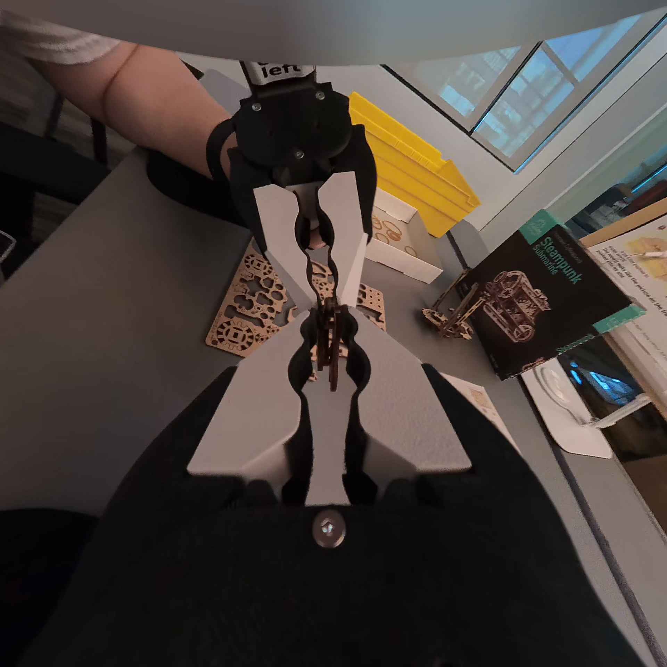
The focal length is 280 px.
**Question:** Where along the depth axis is pixel [24, 143], counting from the camera in centimeters?
**Answer:** About 36.4cm.

**Question:** which one closer to camera, pixel [409, 272] or pixel [42, 101]?
**Answer:** Pixel [409, 272].

**Question:** Depth of pixel [487, 108] from the viewer in centimeters?
**Answer:** About 251.5cm.

**Question:** Which has more distance from the camera: pixel [424, 464] or pixel [154, 415]?
**Answer:** Pixel [154, 415].

**Question:** From this vantage point, how far off is pixel [393, 389] in centimeters?
**Answer:** About 8.5cm.

**Question:** I'm wondering how far pixel [487, 108] is from pixel [409, 272]. (in centimeters)
**Answer:** About 309.0cm.

